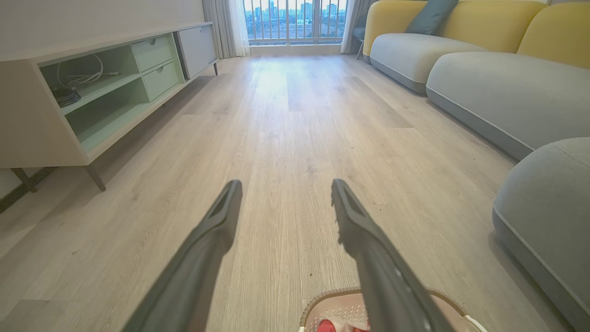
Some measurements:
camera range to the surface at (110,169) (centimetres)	102.9
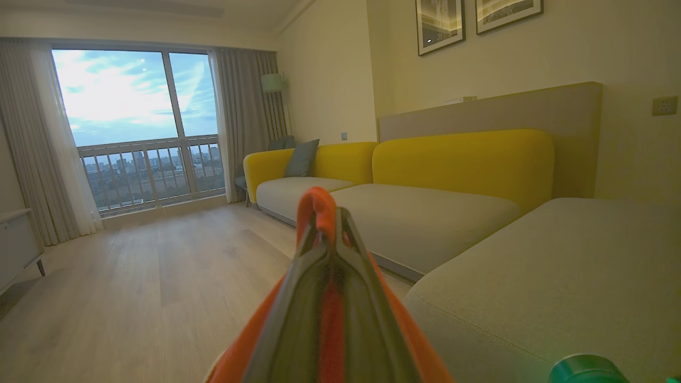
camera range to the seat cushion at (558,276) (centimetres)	57.7
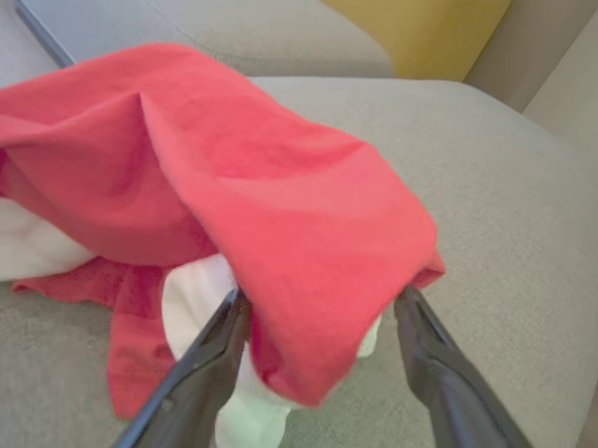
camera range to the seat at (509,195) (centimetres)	40.6
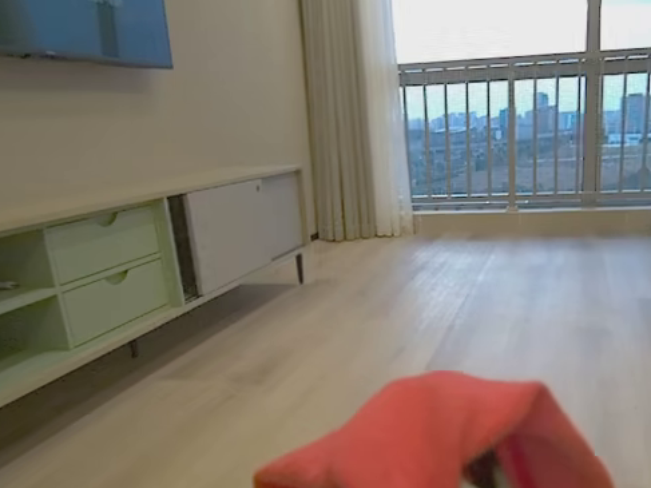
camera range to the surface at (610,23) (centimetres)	363.8
